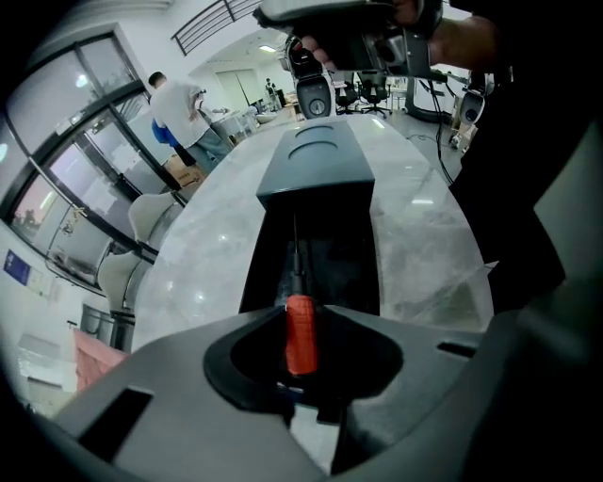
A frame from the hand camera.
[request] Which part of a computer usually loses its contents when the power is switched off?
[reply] The RAM
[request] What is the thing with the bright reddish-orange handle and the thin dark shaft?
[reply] It looks like a screwdriver.
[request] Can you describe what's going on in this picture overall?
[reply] A gripper's-eye view looks over a pale, glossy table in a bright indoor workspace, with a tool held above a dark container. Someone in dark clothes stands close by on the right holding a device, while another person in a light top stands further back on the left. Glass doors, chairs and office furniture fill the background.
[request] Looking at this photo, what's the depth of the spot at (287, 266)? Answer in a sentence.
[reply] In this image, the depth of the spot at (287, 266) is roughly 7.9 inches.
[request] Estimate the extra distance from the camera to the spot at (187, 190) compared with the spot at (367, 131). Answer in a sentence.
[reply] The camera's distance to the spot at (187, 190) is greater than its distance to the spot at (367, 131) by 84.1 inches.
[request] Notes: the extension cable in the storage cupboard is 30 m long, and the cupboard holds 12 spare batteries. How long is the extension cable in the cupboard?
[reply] 30 m
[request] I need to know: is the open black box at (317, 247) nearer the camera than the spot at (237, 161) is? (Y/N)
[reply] Y
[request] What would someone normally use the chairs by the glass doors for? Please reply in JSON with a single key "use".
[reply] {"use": "sitting on"}
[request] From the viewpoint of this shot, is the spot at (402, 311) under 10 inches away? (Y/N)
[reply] Y
